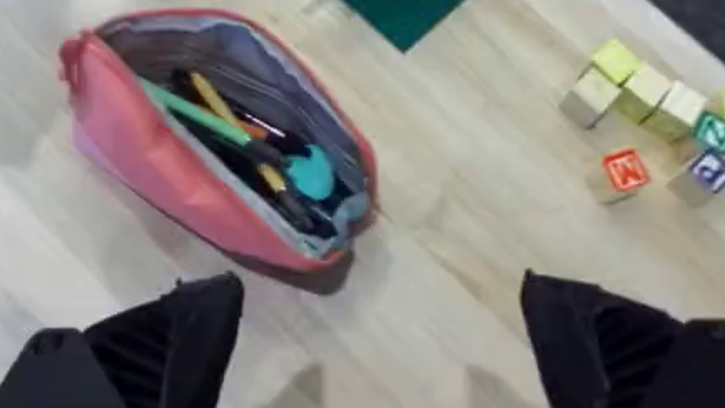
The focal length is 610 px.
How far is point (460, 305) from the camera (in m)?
0.453
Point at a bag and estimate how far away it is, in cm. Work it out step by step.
Location: (167, 159)
Endpoints: (162, 210), (281, 43)
Size in pixels = √((281 − 162)² + (210 − 43)²) = 205 px
Physical size ≈ 13.4 cm
Depth = focal length × physical size ÷ size in pixels = 610 × 13.4 ÷ 205 = 39.9 cm
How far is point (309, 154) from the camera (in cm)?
44.6
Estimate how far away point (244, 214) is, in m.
0.370
